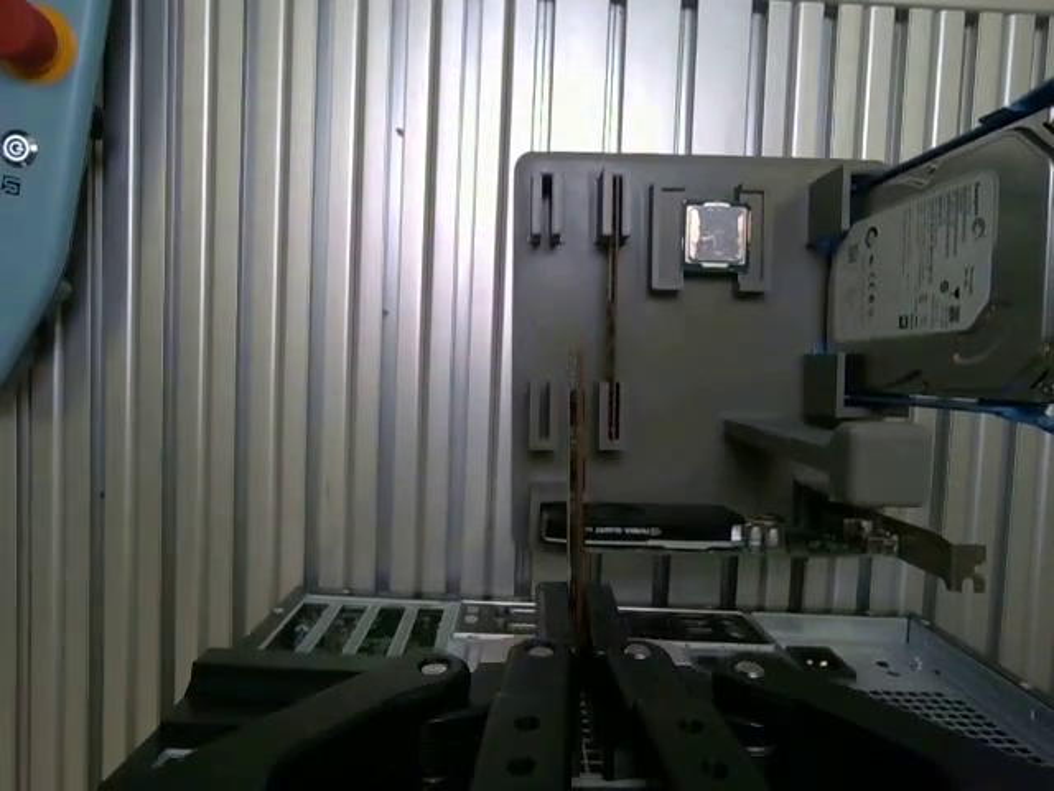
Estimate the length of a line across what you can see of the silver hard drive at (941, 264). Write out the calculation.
Actual span ~ 9.7 cm
Edges: (941, 159), (941, 396)
Span in the image = 396 - 159 = 237 px
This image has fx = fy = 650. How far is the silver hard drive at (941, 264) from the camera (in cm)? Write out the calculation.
Depth = focal length * actual span / span in the image = 650 * 9.7 / 237 = 26.6 cm
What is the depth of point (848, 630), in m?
0.36
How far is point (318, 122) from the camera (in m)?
0.35
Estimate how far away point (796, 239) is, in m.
0.35
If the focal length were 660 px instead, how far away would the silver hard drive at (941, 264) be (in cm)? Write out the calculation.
Depth = focal length * actual span / span in the image = 660 * 9.7 / 237 = 27.0 cm
